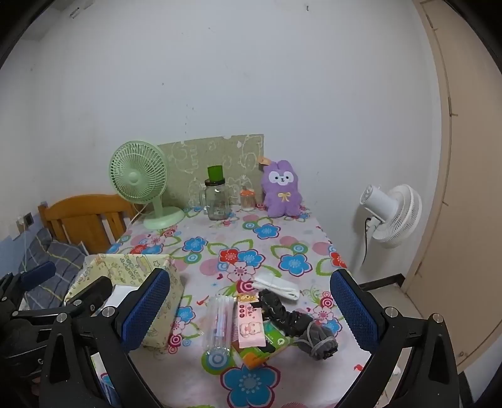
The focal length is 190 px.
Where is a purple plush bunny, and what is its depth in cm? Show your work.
Position in the image: (279, 180)
Edge pixels: (264, 191), (297, 187)
Span in pixels = √((297 − 264)² + (191 − 187)²) = 33 px
Real span ≈ 12.0 cm
Depth = focal length × real span / span in pixels = 190 × 12.0 / 33 = 69.1 cm
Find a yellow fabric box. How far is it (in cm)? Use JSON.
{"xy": [124, 269], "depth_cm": 34.1}
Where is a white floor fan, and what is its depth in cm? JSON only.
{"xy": [396, 210], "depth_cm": 61.0}
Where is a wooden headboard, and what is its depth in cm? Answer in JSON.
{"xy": [88, 213], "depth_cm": 75.8}
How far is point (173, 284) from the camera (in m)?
0.327
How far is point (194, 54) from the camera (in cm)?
53.4
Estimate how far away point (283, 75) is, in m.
0.587
